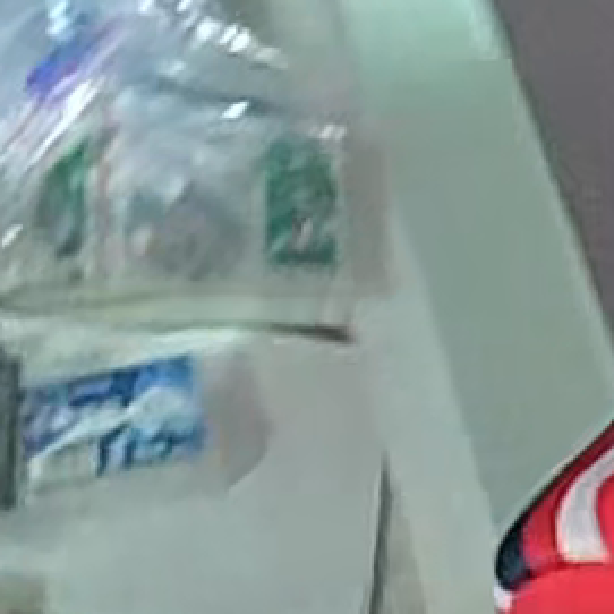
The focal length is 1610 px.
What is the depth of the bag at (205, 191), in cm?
46.5
